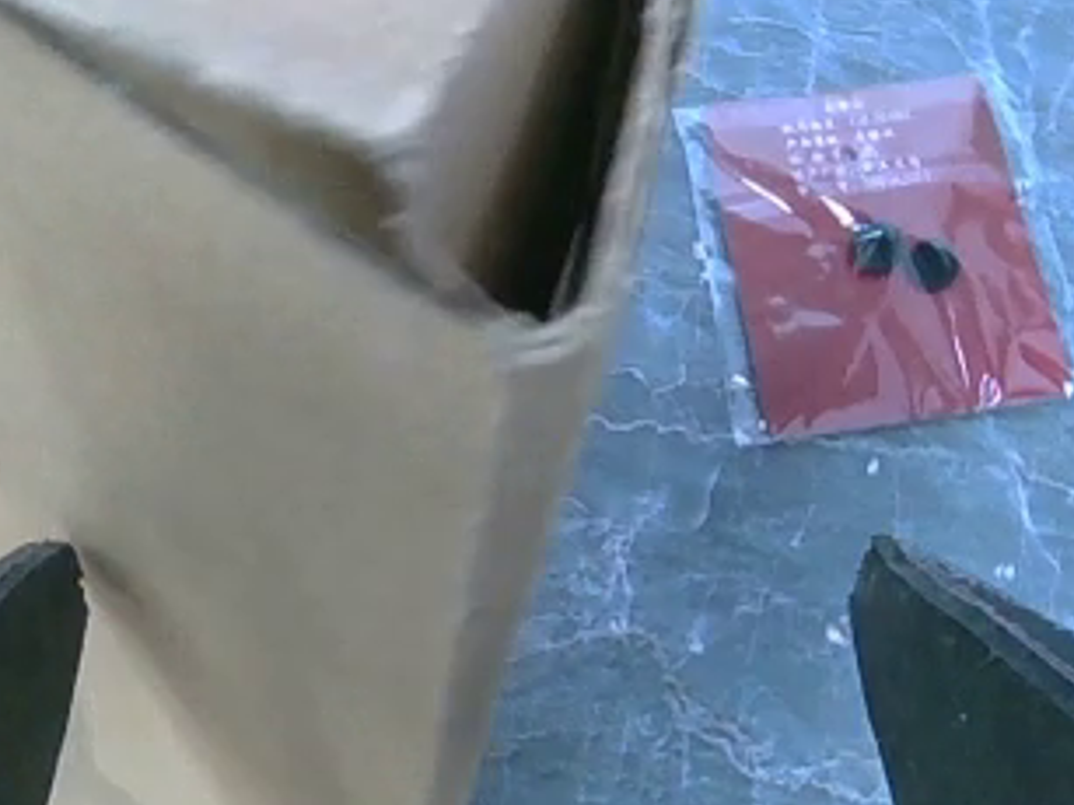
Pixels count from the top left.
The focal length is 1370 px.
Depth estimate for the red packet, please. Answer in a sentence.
The red packet sits about 26.3 centimetres away.

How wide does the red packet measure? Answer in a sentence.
I'd estimate 5.9 centimetres.

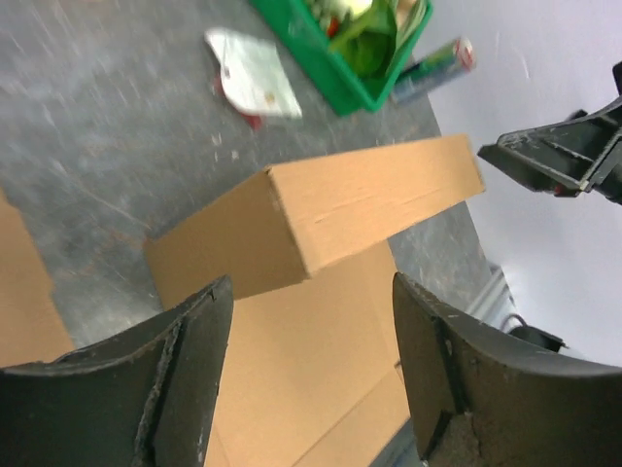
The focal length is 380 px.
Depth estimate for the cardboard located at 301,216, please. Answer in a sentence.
The cardboard located at 301,216 sits about 19.6 centimetres away.

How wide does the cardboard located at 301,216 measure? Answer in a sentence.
I'd estimate 5.8 centimetres.

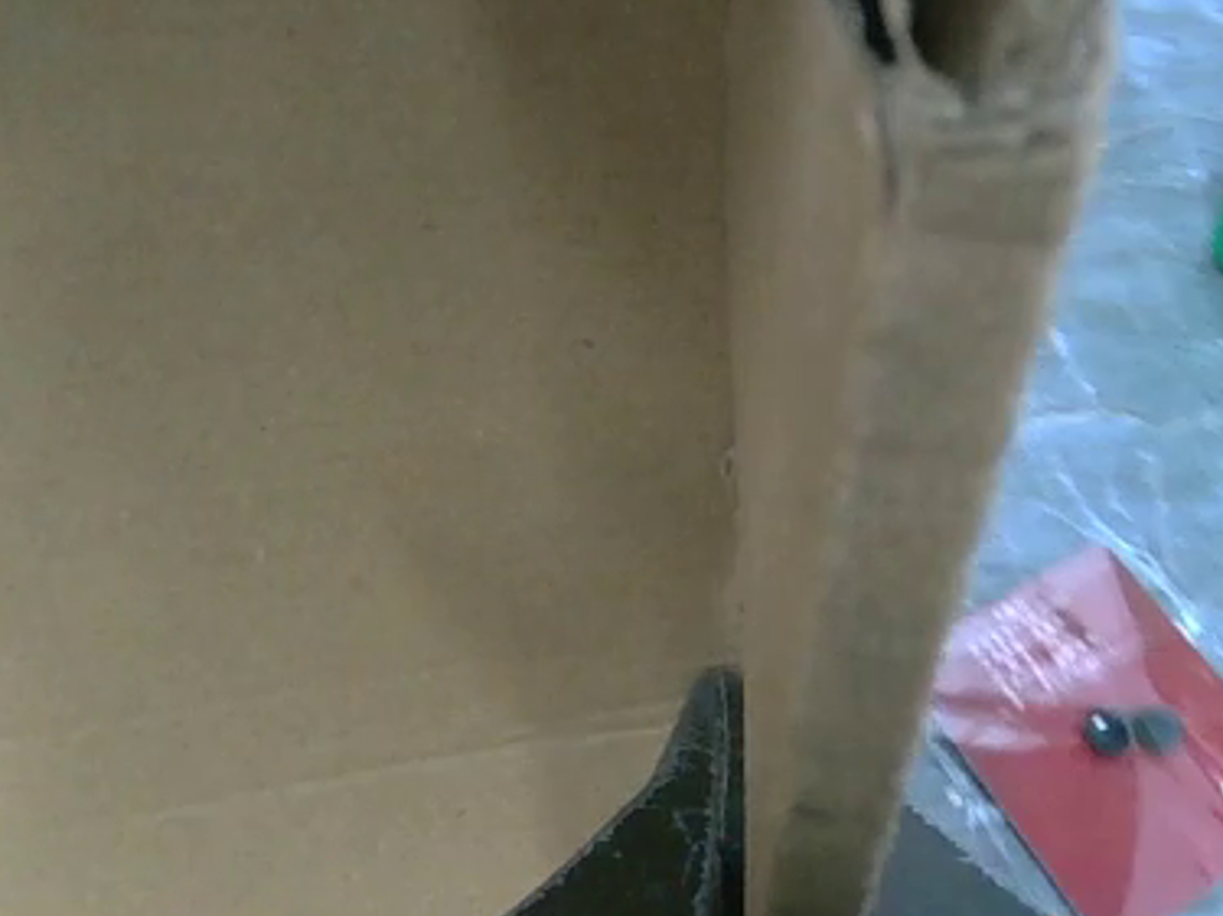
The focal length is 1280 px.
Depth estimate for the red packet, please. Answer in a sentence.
The red packet sits about 25.1 centimetres away.

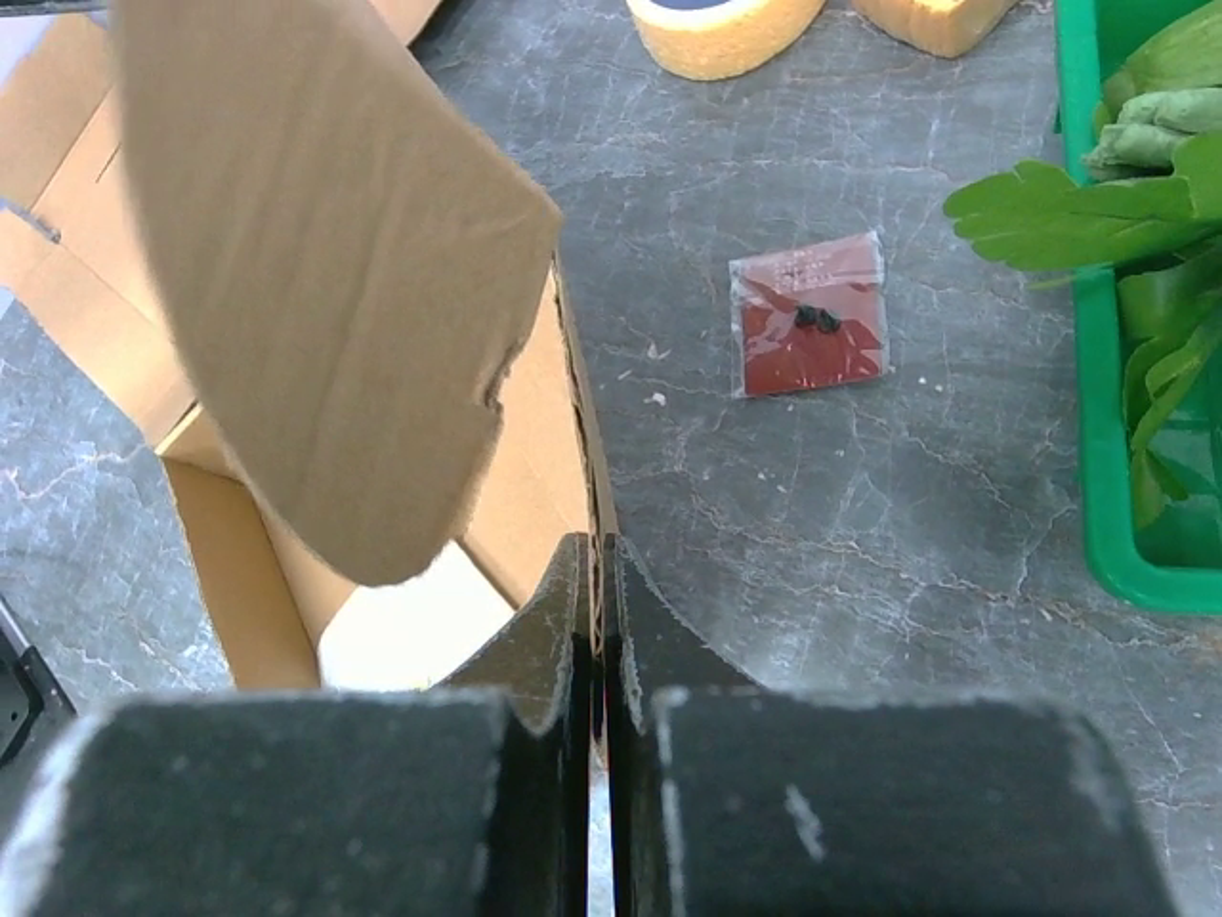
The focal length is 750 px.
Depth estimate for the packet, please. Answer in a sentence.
The packet sits about 33.2 centimetres away.

